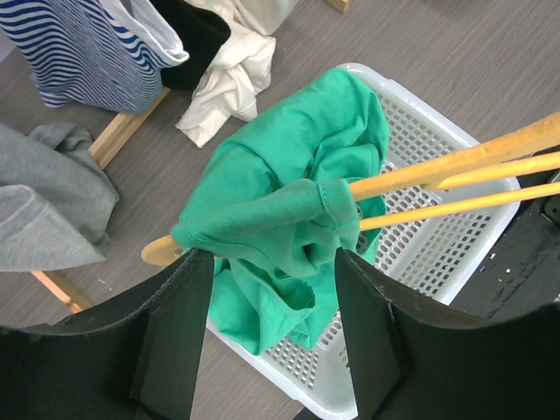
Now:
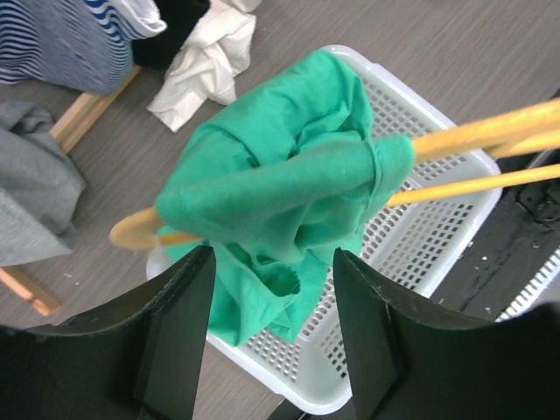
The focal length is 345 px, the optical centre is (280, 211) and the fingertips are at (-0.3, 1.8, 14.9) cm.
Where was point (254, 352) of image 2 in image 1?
[272, 358]
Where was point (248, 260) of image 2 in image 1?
[265, 275]
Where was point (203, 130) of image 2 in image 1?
[225, 146]
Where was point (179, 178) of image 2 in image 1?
[203, 192]
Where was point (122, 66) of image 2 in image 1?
[151, 91]
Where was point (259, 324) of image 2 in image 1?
[277, 335]
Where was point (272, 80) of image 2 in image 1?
[290, 98]
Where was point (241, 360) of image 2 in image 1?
[262, 366]
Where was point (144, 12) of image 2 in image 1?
[170, 45]
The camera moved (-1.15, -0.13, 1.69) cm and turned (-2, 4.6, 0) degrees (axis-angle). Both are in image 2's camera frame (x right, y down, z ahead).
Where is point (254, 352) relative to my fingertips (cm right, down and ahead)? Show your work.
Same point in image 1: (272, 358)
Lens distortion: small, but the parallax is too slight for a reliable depth
Estimated depth: about 37.8 cm
Right of the camera = (x - centre x) * depth / focal length = (254 - 280) * 37.8 / 345 = -2.8 cm
Down from the camera = (y - centre y) * depth / focal length = (352 - 211) * 37.8 / 345 = 15.4 cm
From the fingertips = (right, down, depth) - fingertips = (-2.8, 15.4, 37.8) - (-0.3, 1.8, 14.9) = (-2.5, 13.6, 22.9) cm
Would the fingertips close on that exact spot? no
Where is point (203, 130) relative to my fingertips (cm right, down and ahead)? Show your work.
Same point in image 1: (225, 146)
Lens distortion: small
Without the rotation = (225, 146) rotated by (2, -4.6, 0) degrees = (196, 132)
Parallax in x = 196 - 203 = -7 px, too small to triangulate
Estimated depth: about 37.3 cm
Right of the camera = (x - centre x) * depth / focal length = (203 - 280) * 37.3 / 345 = -8.3 cm
Down from the camera = (y - centre y) * depth / focal length = (130 - 211) * 37.3 / 345 = -8.8 cm
From the fingertips = (right, down, depth) - fingertips = (-8.3, -8.8, 37.3) - (-0.3, 1.8, 14.9) = (-8.0, -10.6, 22.4) cm
Would the fingertips close on that exact spot? no
